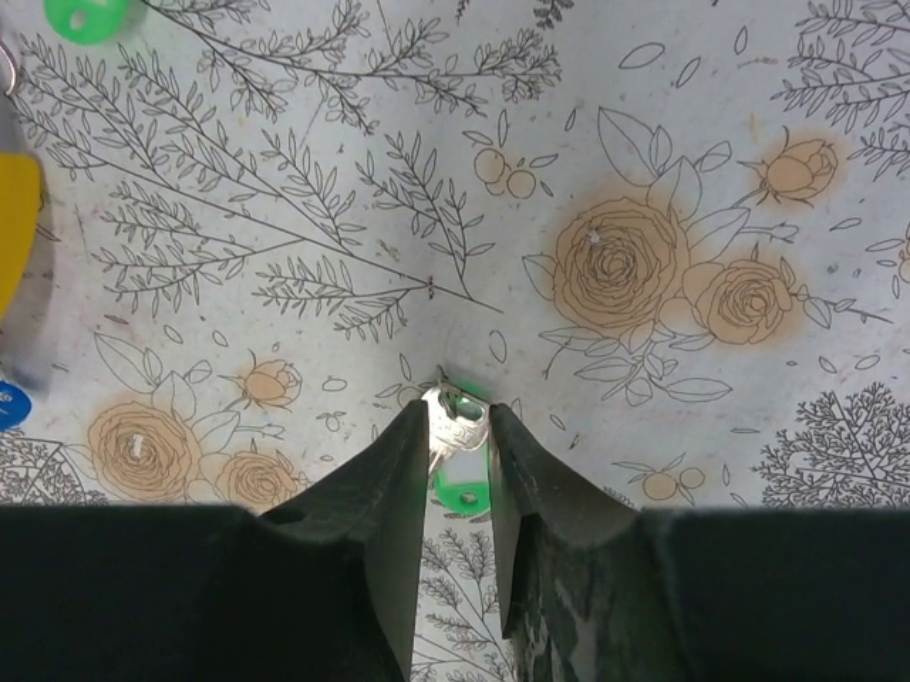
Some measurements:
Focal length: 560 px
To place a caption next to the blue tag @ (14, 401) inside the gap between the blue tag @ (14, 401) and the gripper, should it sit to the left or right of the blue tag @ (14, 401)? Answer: right
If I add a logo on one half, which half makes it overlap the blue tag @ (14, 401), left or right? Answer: left
